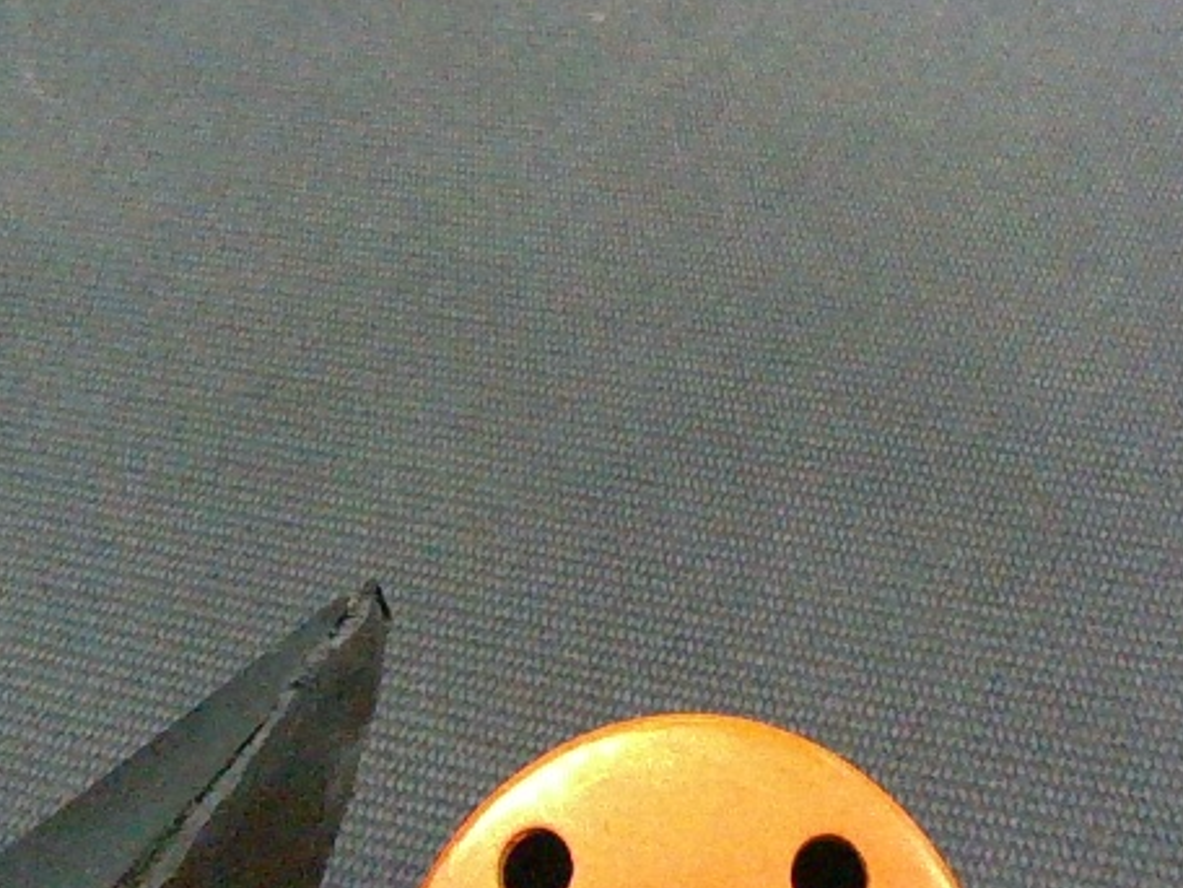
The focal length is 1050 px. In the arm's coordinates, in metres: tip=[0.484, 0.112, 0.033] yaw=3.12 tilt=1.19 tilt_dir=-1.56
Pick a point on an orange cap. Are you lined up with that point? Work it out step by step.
Orange cap: at (683, 858)
Where the gripper would land if lowered straight down: (771, 817)
Error right in the picture ≈ -0.007 m
Error up in the picture ≈ -0.024 m
Picture right, in the arm's axes = (cos(yaw), sin(yaw)) = (cos(3.12), sin(3.12)) = (-1.000, 0.022)
Picture up, in the arm's axes = (-sin(yaw), cos(yaw)) = (-0.022, -1.000)
Move = error right × picture right + error up × picture up = -0.007 × (-1.000, 0.022) + (-0.024) × (-0.022, -1.000) = (0.008, 0.024) m
Goal = tip + move = (0.484, 0.112) + (0.008, 0.024) = (0.492, 0.136) m
Length of the move = √(0.008² + 0.024²) = 0.025 m
Lined up (within 0.02 m)? 0.025 ≥ 0.02, so no
